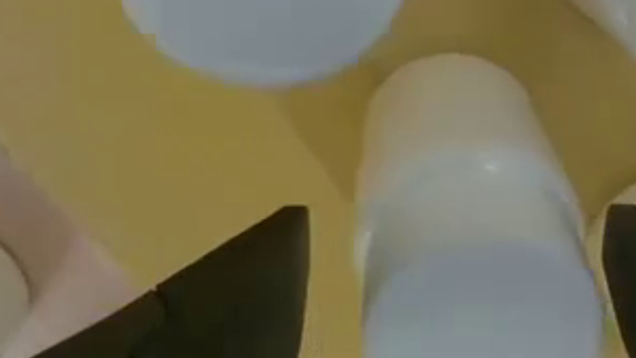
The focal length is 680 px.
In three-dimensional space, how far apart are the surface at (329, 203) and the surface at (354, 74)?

3.3 centimetres.

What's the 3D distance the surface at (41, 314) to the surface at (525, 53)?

14.6 centimetres.

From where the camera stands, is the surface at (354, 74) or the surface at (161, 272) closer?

The surface at (161, 272).

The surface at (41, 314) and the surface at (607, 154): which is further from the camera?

The surface at (41, 314).

